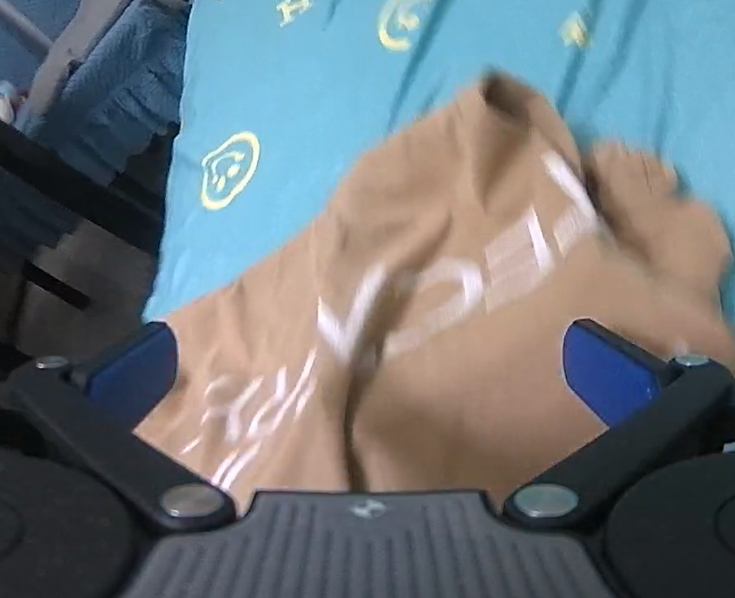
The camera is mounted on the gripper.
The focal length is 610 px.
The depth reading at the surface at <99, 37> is 95.7 centimeters.
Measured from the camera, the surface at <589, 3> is 30.6 centimeters away.
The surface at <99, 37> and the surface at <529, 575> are 115.0 centimeters apart.
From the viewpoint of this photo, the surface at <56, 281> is 144.5 centimeters away.
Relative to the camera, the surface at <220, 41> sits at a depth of 63.5 centimeters.
